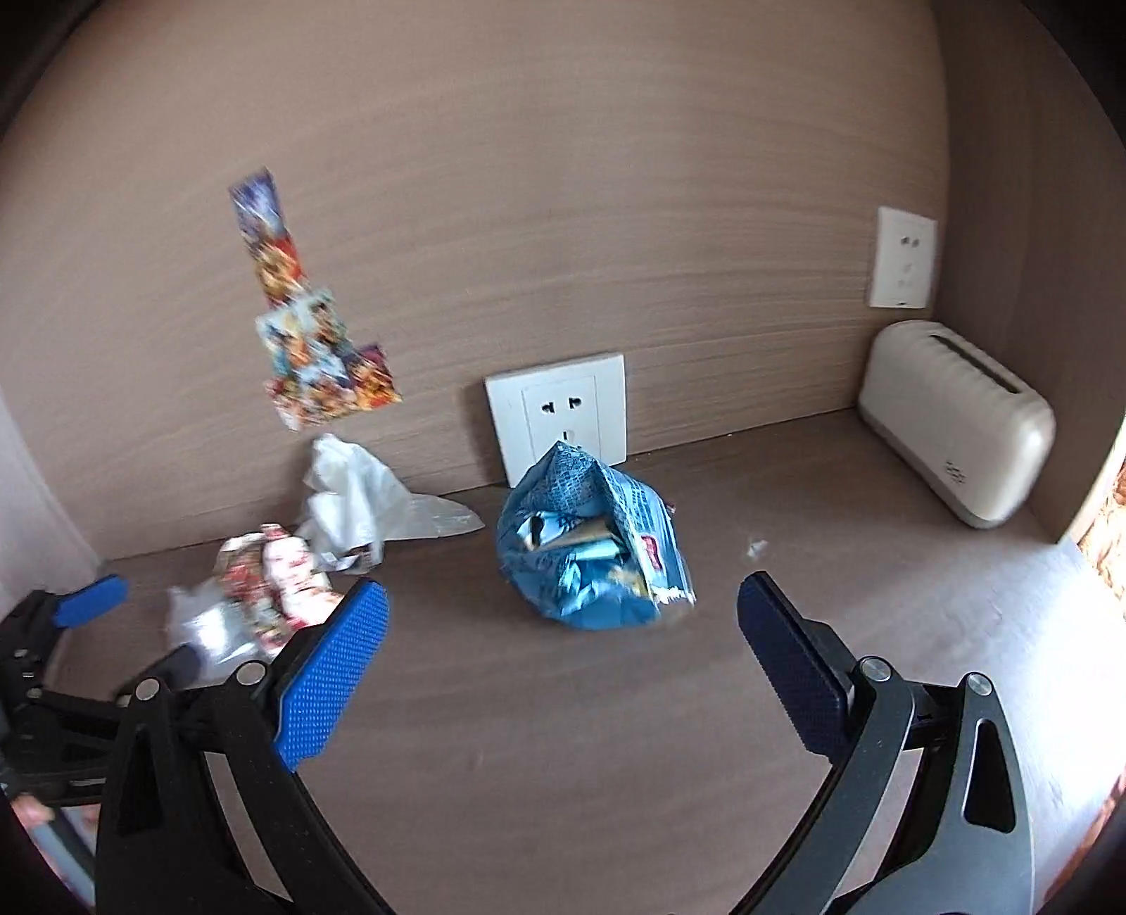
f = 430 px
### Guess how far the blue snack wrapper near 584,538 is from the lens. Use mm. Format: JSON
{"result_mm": 182}

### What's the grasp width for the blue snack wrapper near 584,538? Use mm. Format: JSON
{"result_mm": 89}

